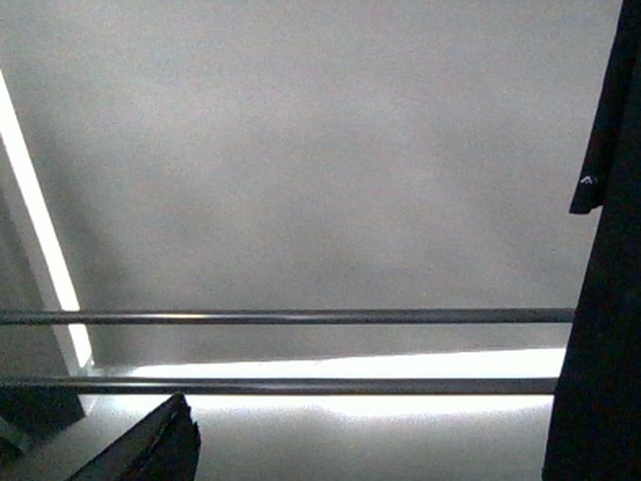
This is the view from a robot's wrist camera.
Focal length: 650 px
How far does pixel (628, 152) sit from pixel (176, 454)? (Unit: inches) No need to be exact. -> 26 inches
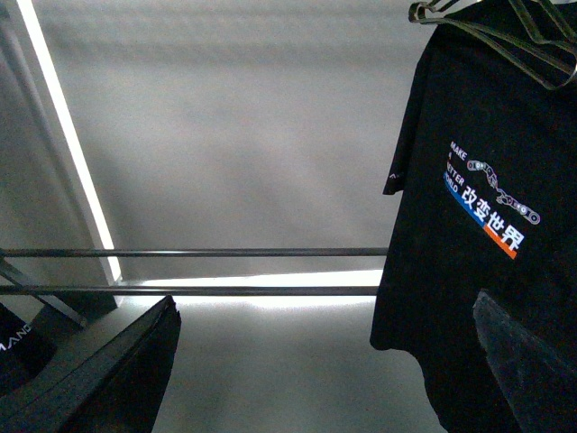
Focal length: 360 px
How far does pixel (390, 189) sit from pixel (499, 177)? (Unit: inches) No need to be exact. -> 9 inches
